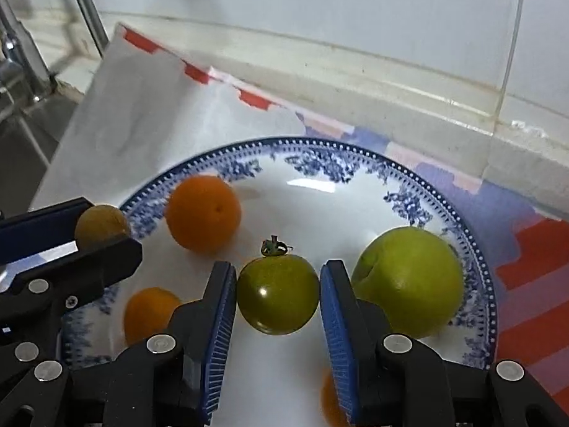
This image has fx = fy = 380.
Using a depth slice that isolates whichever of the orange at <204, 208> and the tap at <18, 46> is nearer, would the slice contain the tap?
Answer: No
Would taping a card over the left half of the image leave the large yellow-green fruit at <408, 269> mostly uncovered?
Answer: Yes
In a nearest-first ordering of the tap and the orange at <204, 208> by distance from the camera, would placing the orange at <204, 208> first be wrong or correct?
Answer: Correct
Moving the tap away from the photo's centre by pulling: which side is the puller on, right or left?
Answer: Left
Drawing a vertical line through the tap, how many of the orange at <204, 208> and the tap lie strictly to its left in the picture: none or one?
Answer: None
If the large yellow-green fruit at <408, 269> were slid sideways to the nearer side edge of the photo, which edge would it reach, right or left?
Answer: Right
